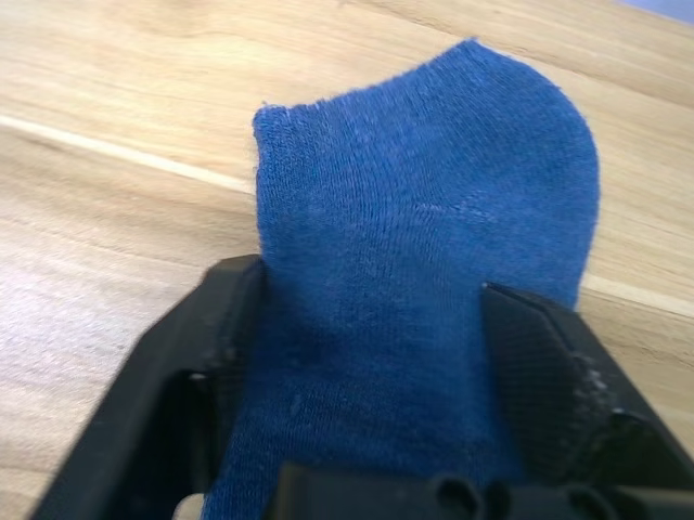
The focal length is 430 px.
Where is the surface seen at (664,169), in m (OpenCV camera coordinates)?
(0.092, -0.026, 0.123)

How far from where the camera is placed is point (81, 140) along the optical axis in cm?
11.3

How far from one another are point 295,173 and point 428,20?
6.7cm

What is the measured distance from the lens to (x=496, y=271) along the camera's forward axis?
104 mm

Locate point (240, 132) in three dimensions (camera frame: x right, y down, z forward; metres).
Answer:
(-0.029, -0.034, 0.116)

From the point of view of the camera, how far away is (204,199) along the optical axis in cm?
11.0

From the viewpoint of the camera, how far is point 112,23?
12.1cm

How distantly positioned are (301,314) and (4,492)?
0.075 m

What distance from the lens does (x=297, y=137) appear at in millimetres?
105

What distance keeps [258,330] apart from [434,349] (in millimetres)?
39

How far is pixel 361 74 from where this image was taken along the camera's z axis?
12.1cm

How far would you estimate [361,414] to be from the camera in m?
0.091

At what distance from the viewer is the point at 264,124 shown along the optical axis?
10.9 cm

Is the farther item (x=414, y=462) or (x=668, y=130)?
(x=668, y=130)

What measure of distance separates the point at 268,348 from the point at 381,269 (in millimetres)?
31

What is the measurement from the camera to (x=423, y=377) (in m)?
0.094

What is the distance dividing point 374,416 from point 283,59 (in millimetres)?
99

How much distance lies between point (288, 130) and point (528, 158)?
0.062 m

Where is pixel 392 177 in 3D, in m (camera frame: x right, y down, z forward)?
(0.011, -0.020, 0.106)
